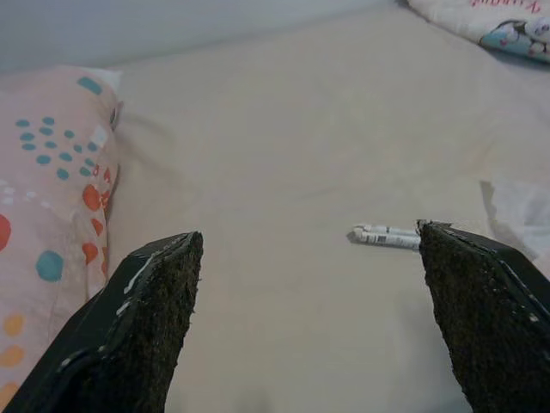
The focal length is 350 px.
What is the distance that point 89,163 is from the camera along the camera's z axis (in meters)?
0.452

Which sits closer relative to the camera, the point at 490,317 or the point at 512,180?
the point at 490,317

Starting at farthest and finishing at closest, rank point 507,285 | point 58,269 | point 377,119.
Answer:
point 377,119 → point 58,269 → point 507,285

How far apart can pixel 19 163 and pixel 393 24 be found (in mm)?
845

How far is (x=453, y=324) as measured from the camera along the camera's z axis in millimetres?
86

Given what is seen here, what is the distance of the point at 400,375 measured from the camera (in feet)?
1.121

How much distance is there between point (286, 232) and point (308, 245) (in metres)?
0.035

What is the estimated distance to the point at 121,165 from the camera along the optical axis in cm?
58.3

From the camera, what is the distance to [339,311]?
38.9 centimetres

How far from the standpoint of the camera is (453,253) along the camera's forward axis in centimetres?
8.6

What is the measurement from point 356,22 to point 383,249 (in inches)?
27.46

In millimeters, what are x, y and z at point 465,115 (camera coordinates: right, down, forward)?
(321, -162, 599)

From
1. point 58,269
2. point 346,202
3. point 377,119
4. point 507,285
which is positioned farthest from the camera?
point 377,119

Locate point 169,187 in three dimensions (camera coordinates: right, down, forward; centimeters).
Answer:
(-16.5, -3.5, 54.1)

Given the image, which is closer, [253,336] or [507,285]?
[507,285]

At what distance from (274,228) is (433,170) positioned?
252 mm

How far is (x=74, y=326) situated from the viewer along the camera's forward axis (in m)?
0.061

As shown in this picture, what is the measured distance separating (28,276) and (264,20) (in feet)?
2.694

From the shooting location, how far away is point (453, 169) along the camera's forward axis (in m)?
0.517

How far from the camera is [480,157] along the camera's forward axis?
52.7cm

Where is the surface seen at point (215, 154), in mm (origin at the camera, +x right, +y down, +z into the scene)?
(-103, -92, 584)

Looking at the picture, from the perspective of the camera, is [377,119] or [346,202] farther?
[377,119]

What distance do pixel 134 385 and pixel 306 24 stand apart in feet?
3.261
